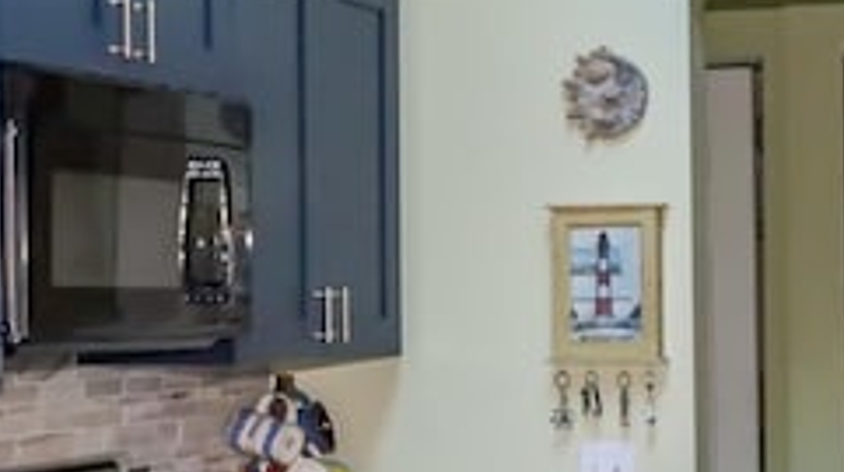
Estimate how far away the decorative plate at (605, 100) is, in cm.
457.8
